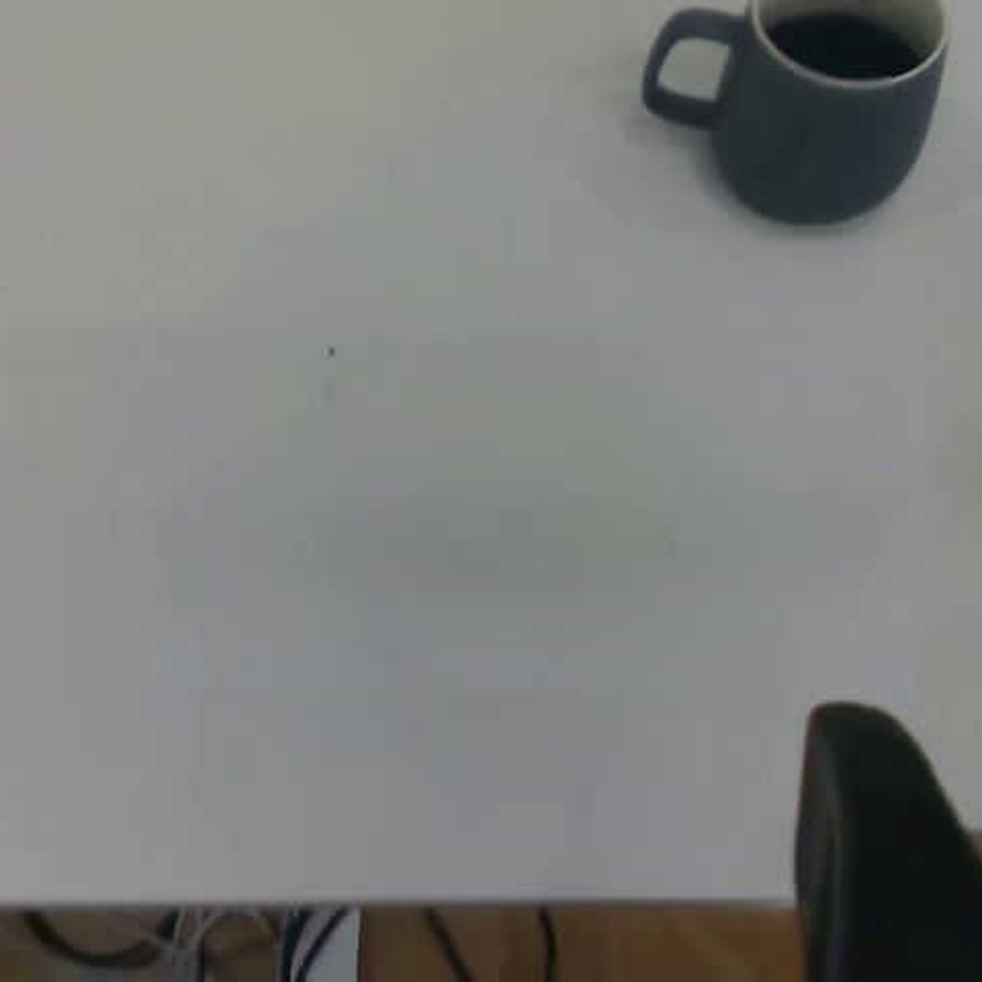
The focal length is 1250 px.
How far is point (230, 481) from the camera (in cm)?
52.7
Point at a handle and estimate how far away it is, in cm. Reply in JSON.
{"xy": [733, 29], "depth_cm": 54.9}
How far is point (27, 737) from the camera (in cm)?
48.0
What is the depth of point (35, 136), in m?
0.612
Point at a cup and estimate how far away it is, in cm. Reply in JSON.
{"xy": [819, 113], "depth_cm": 52.1}
